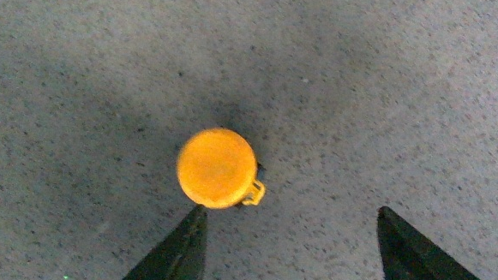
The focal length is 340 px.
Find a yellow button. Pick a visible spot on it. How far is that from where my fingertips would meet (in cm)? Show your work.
Where the fingertips would meet: pixel (291, 216), depth: about 10.0 cm
Yellow button: pixel (216, 161), depth: about 15.8 cm
Forward = object depth - fingertip depth = 15.8 - 10.0 = 5.8 cm
Right of the fingertips: about -3.0 cm
Down from the fingertips: about -1.2 cm
Distance = sqrt(forward^2 + right^2 + down^2) = sqrt(5.8^2 + (-3.0)^2 + (-1.2)^2) = 6.6 cm
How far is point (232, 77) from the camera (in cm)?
24.5
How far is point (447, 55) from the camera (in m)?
0.241
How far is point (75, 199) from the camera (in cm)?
23.2
